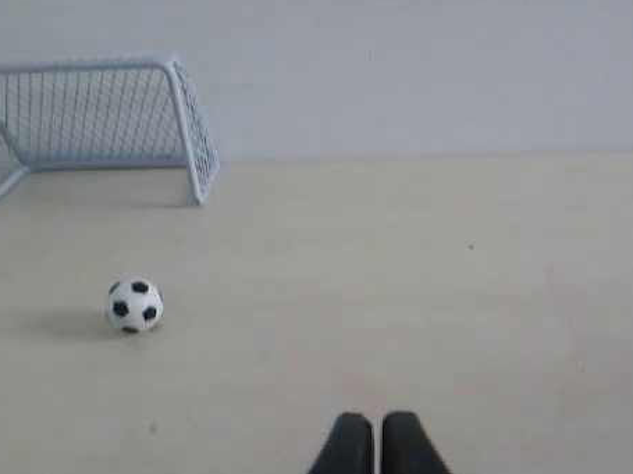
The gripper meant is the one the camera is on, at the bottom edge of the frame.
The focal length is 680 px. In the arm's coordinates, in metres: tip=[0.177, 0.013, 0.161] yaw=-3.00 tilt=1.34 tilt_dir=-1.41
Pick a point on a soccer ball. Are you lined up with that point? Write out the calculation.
Soccer ball: pixel (134, 303)
Where the gripper would land if it went straight down: below the image
Gap right in the image: about -0.165 m
Gap up in the image: about 0.272 m
Image right, in the arm's axes = (cos(yaw), sin(yaw)) = (cos(-3.00), sin(-3.00)) = (-0.990, -0.141)
Image up, in the arm's axes = (-sin(yaw), cos(yaw)) = (0.141, -0.990)
Move = gap right * image right + gap up * image up = -0.165 * (-0.990, -0.141) + 0.272 * (0.141, -0.990) = (0.202, -0.246) m
Goal = tip + move = (0.177, 0.013) + (0.202, -0.246) = (0.379, -0.233) m
Distance to move = sqrt(0.202^2 + (-0.246)^2) = 0.318 m
Lined up (within 0.02 m)? 0.318 >= 0.02, so no
